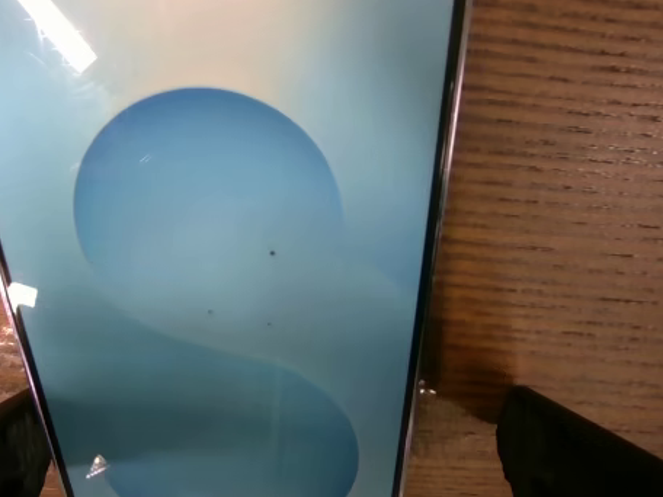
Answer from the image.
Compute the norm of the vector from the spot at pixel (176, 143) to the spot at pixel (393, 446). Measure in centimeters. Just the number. 7.6
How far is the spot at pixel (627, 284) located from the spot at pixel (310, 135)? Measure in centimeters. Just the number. 6.8
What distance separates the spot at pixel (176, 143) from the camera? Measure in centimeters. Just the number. 7.1
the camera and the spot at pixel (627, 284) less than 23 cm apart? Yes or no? Yes.
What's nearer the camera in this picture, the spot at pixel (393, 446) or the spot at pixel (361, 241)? spot at pixel (361, 241)
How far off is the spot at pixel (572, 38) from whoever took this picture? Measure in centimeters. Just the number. 7.5
